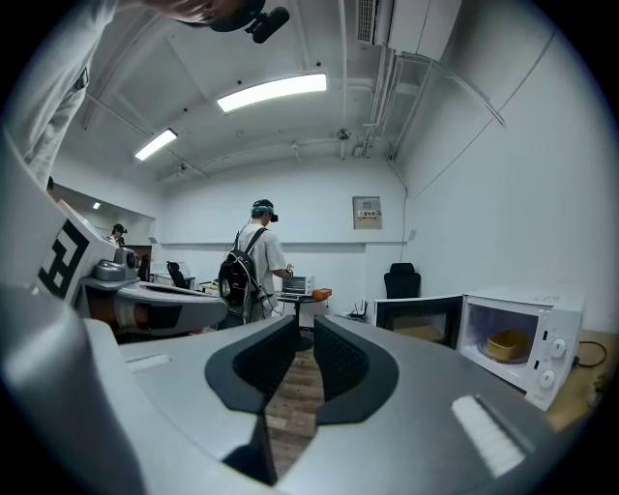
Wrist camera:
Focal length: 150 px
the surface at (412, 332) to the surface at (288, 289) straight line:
1.6 m
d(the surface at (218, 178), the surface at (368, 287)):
3.7 m
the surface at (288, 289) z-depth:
1.8 m
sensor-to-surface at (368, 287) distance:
2.1 m
